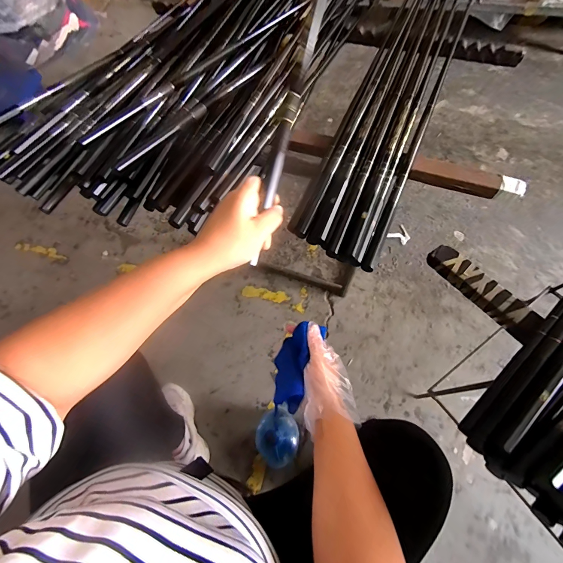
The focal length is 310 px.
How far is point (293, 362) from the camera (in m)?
0.426
